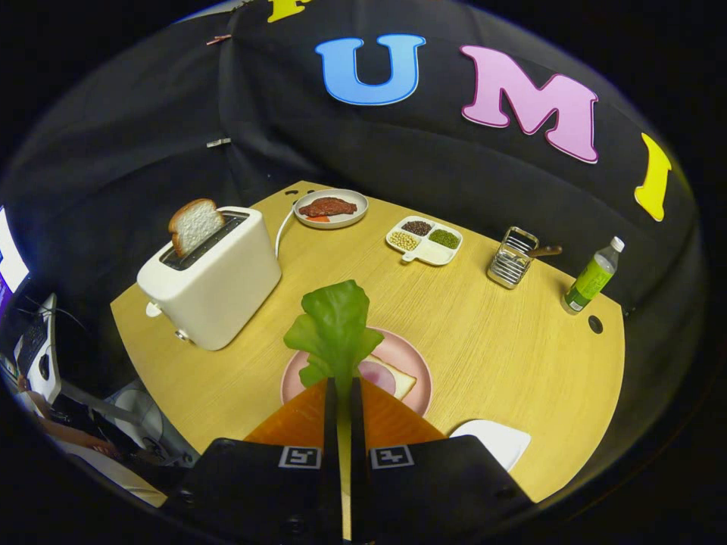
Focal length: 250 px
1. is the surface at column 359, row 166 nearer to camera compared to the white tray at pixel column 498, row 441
No
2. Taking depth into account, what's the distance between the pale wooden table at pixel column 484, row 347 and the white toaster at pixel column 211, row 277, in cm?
Roughly 42 cm.
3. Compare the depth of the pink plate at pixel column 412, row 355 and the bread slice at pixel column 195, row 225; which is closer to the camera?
Pretty sure it's the bread slice.
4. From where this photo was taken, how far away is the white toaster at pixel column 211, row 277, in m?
The white toaster at pixel column 211, row 277 sits about 0.28 m away.
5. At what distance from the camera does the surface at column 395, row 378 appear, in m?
About 0.29 m.
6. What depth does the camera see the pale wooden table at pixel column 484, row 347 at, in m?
Maybe 0.35 m.
